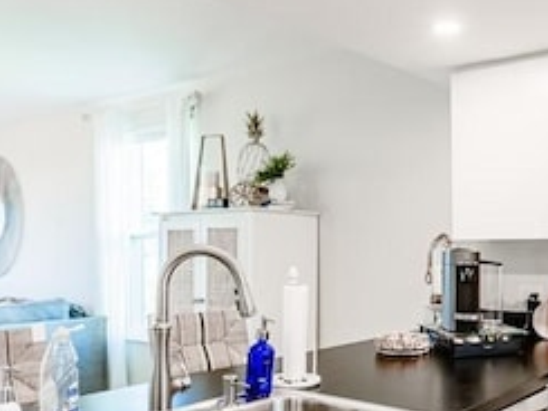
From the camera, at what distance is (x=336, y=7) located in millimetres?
2282

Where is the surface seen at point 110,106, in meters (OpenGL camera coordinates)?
(-1.18, 0.75, -5.42)

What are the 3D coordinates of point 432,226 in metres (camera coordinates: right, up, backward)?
(0.83, -0.11, -3.18)

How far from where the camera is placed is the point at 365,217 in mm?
3539

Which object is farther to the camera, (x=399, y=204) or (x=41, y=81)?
(x=41, y=81)

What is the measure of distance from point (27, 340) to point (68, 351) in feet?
8.36

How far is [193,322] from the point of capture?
345 centimetres

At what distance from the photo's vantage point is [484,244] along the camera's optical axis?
2.98 m

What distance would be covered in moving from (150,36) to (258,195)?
1.03 metres

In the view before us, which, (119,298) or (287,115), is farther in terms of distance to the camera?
(119,298)

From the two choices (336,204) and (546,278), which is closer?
(546,278)

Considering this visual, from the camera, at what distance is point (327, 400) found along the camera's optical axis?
5.49 ft

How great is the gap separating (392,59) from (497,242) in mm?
1001

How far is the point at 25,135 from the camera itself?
6504 millimetres

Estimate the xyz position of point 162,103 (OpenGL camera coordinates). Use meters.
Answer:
(-0.74, 0.72, -4.96)

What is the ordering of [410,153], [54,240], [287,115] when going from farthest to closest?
[54,240], [287,115], [410,153]

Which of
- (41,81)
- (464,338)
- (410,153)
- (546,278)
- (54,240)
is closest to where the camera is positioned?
(464,338)

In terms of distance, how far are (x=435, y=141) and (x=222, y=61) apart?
5.20ft

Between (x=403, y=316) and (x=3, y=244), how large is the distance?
4.63 metres

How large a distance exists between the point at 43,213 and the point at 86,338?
1761mm

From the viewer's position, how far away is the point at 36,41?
4.03 m

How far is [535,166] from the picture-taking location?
2448 millimetres

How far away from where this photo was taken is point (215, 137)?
453 cm
